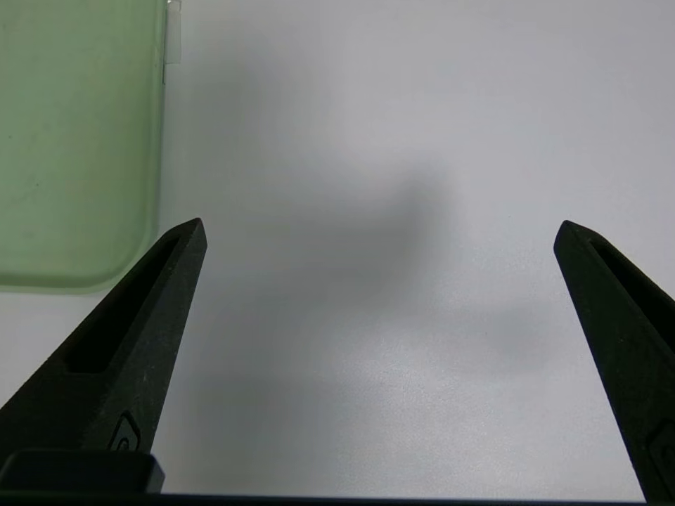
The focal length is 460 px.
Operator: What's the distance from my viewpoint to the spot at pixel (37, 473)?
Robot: About 5.4 centimeters
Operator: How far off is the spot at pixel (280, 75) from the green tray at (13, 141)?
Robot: About 13.2 centimeters
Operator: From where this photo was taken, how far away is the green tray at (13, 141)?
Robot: About 21.7 centimeters
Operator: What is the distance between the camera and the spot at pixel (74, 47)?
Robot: About 21.8 centimeters
